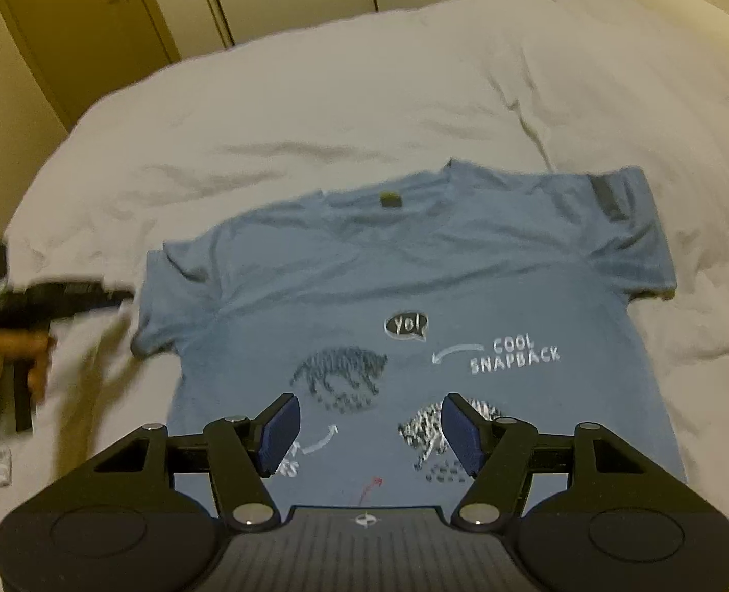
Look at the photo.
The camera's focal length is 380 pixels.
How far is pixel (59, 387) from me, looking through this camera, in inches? Roughly 15.8 in from the viewpoint.
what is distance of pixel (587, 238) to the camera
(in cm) Approximately 38.7 cm.
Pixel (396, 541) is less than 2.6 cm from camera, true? nope
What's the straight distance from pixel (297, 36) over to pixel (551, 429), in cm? roughly 108.3 cm
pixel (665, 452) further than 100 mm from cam yep
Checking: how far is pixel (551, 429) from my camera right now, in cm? 28.2 cm from the camera.
